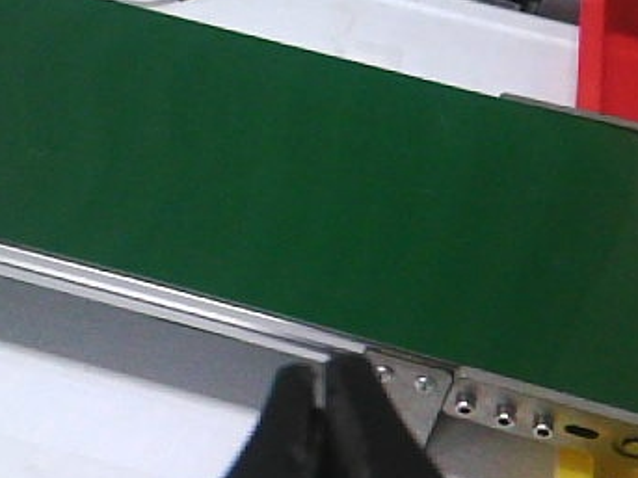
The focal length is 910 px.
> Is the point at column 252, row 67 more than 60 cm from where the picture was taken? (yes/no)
No
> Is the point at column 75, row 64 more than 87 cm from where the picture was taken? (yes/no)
No
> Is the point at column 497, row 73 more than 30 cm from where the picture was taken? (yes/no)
Yes
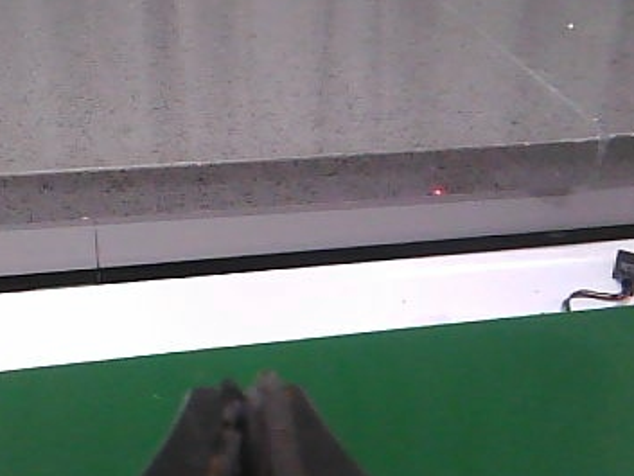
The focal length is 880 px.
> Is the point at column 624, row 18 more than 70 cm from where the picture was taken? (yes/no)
Yes
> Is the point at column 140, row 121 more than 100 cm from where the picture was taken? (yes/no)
No
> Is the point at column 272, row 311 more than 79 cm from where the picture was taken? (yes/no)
No
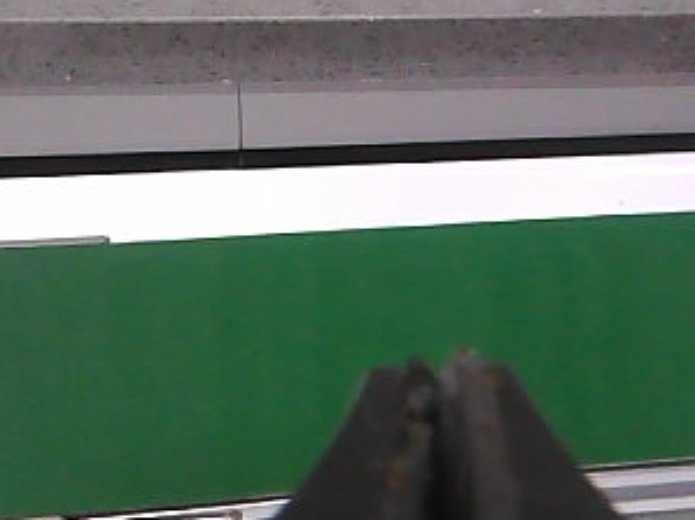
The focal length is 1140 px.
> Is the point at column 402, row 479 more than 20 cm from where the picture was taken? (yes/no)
No
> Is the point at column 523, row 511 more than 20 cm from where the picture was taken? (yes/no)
No
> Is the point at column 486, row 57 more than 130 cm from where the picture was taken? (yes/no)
No
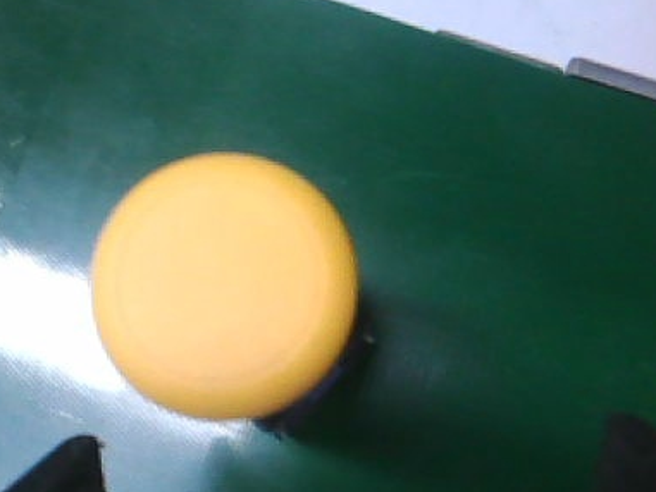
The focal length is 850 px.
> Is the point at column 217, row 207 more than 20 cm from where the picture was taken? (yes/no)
No
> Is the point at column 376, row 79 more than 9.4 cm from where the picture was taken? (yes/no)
Yes
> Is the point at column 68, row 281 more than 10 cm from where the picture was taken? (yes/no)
Yes
